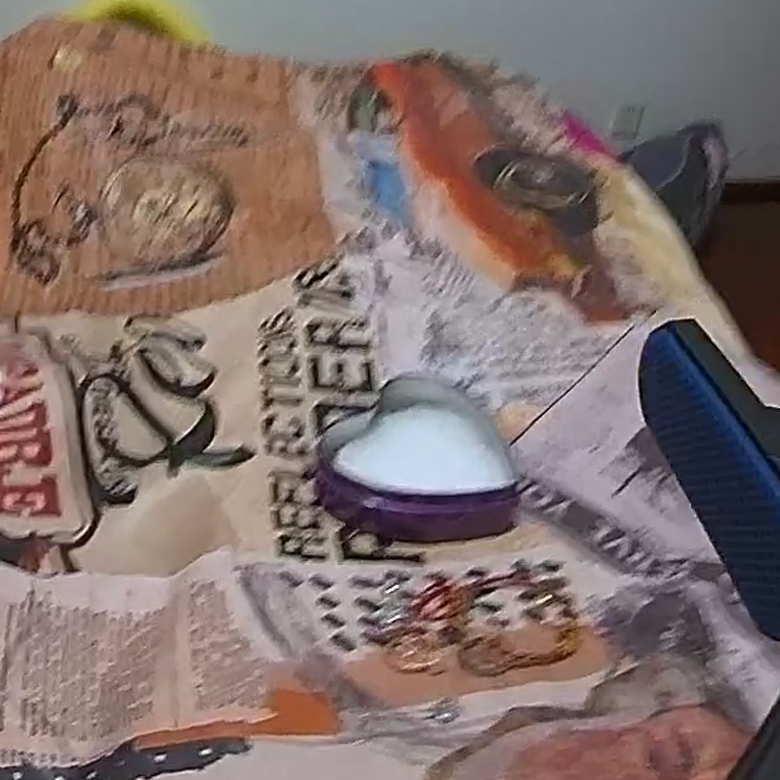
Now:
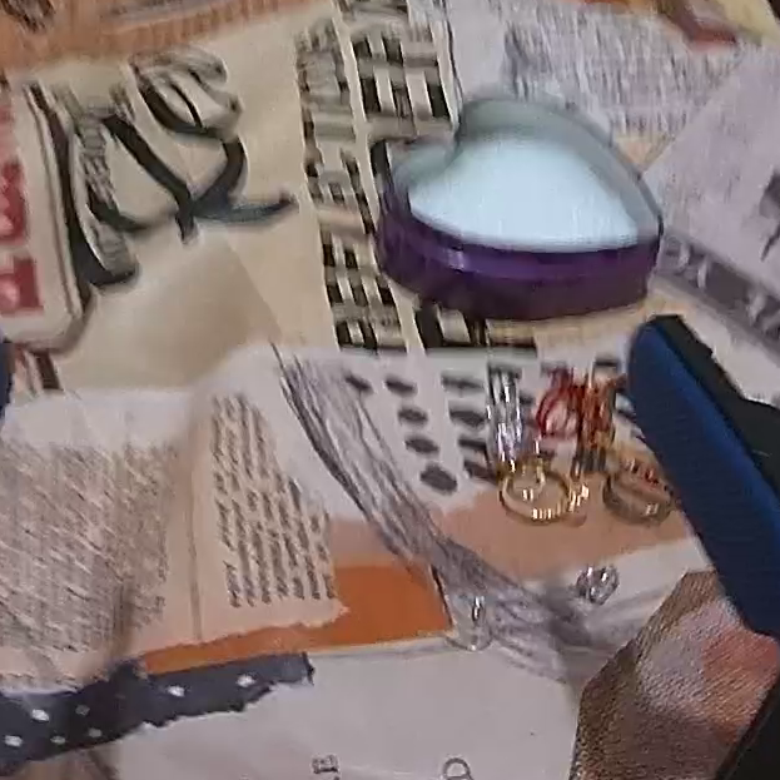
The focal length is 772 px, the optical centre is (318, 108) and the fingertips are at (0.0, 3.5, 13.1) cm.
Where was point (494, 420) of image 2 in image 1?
[386, 607]
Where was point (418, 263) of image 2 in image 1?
[341, 501]
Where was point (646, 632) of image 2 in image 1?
[477, 740]
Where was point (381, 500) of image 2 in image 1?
[301, 652]
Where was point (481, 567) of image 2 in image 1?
[367, 696]
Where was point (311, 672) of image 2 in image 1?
[249, 748]
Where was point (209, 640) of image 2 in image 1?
[182, 728]
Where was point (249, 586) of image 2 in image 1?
[210, 697]
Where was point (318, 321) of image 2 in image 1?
[266, 537]
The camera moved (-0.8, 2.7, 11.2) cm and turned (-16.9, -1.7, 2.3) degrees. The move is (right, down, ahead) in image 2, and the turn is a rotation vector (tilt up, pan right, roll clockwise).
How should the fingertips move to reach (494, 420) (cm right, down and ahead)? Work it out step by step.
Same point in image 1: (386, 607)
Lens distortion: too large to triangulate
Depth by eye ~ 21.4 cm
Right of the camera ~ 5.3 cm
Down from the camera ~ 9.4 cm
Offset = (right, down, depth) - fingertips = (5.3, 9.4, 21.4) - (0.0, 3.5, 13.1) = (5.3, 5.9, 8.3) cm
Between the fingers? no
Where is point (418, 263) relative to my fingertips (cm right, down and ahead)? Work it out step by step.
Same point in image 1: (341, 501)
Lens distortion: large, but it has little effect on this depth
Corrected for the turn = (341, 501) rotated by (16.9, 1.7, -2.3) degrees = (371, 244)
Parallax in x = 371 - 418 = -47 px
Pixels from centre = 371 - 318 = 53 px
Depth = (focal length * move right - pixels from centre * move ahead) / parallax = (772 * (-0.8) - 53 * 11.2) / (-47) = (-617.6 - 593.6) / (-47) = -1211.2 / (-47) = 25.8 cm
Right of the camera ~ 3.4 cm
Down from the camera ~ 5.3 cm
Offset = (right, down, depth) - fingertips = (3.4, 5.3, 25.8) - (0.0, 3.5, 13.1) = (3.4, 1.8, 12.7) cm
Between the fingers? no
